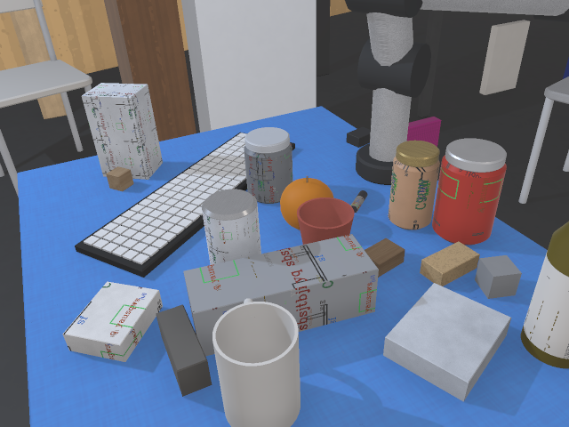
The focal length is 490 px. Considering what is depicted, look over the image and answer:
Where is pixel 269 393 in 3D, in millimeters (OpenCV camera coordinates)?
(-13, 156, 427)

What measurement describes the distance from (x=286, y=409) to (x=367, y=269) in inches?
7.14

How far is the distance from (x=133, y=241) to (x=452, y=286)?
44.0cm

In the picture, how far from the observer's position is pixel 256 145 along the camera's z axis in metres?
0.751

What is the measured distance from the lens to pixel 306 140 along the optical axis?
1.003 meters

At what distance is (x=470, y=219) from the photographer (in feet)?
2.178

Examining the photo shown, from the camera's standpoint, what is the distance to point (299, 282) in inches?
21.29

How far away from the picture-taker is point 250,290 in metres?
0.533

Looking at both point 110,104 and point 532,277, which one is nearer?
point 532,277

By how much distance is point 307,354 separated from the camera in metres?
0.542

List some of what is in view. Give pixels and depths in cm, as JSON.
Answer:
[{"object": "jar", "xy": [268, 164], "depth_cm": 76.0}, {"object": "box", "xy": [124, 128], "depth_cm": 84.1}, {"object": "block", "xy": [358, 137], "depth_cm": 95.9}, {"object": "can", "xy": [231, 225], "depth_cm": 56.4}]

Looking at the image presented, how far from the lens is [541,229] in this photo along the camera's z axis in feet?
5.919

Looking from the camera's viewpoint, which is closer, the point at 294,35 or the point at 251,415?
the point at 251,415

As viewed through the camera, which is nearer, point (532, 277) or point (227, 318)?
point (227, 318)

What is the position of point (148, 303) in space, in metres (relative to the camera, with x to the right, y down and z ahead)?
(-0.159, 0.106, 0.579)

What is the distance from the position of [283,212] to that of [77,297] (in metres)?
0.298

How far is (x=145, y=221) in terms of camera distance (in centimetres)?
74.7

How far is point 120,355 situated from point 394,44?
554 mm
